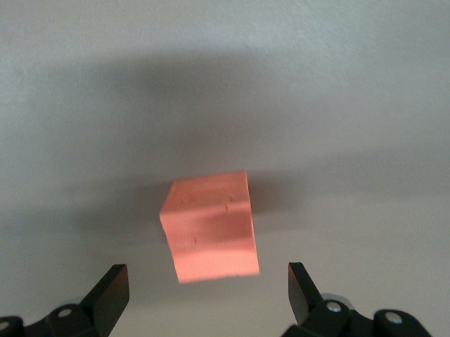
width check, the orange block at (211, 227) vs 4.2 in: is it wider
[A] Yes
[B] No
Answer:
[B]
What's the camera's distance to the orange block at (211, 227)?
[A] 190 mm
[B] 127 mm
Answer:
[A]
